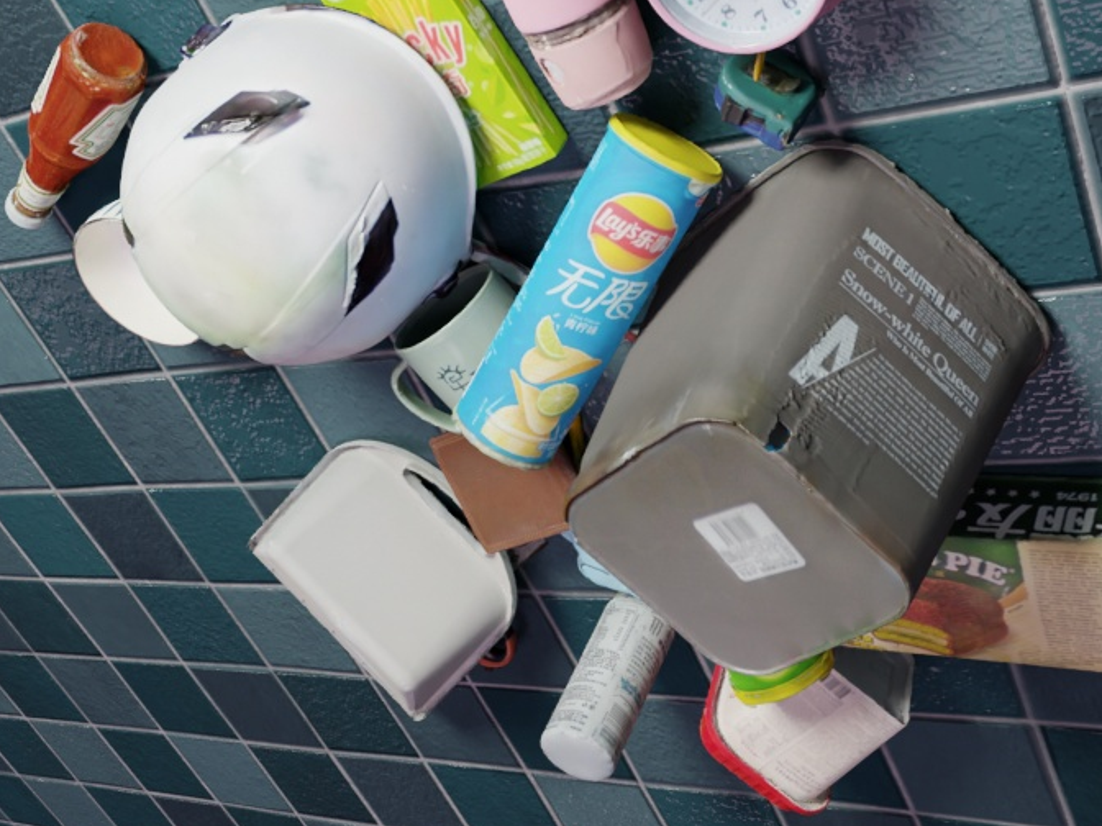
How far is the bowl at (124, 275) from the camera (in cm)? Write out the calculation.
Opposite edges: (102, 207), (181, 346)
True size across the line of sight ≈ 11.8 cm
Size in pixels = √((181 - 102)² + (346 - 207)²) = 160 px
Focal length ≈ 1500 px
Distance = focal length × true size / size in pixels = 1500 × 11.8 / 160 = 110.6 cm
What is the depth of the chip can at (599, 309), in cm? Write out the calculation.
Opposite edges: (672, 131), (496, 460)
True size across the line of sight ≈ 22.0 cm
Size in pixels = √((672 - 496)² + (460 - 131)²) = 373 px
Distance = focal length × true size / size in pixels = 1500 × 22.0 / 373 = 88.5 cm
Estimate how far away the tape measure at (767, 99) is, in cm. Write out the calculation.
Opposite edges: (721, 66), (807, 115)
True size across the line of sight ≈ 5.3 cm
Size in pixels = √((807 - 721)² + (115 - 66)²) = 99 px
Distance = focal length × true size / size in pixels = 1500 × 5.3 / 99 = 80.3 cm
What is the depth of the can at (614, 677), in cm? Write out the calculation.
Opposite edges: (644, 605), (568, 775)
True size across the line of sight ≈ 14.1 cm
Size in pixels = √((644 - 568)² + (775 - 605)²) = 186 px
Distance = focal length × true size / size in pixels = 1500 × 14.1 / 186 = 113.7 cm
